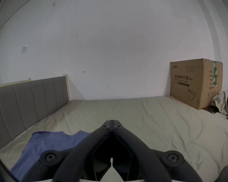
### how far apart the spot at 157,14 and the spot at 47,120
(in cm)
192.7 cm

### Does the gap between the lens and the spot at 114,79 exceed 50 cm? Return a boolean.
true

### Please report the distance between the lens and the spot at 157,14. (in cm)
91.3 cm

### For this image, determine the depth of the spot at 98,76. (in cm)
116.3 cm

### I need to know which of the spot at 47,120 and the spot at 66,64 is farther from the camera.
the spot at 66,64

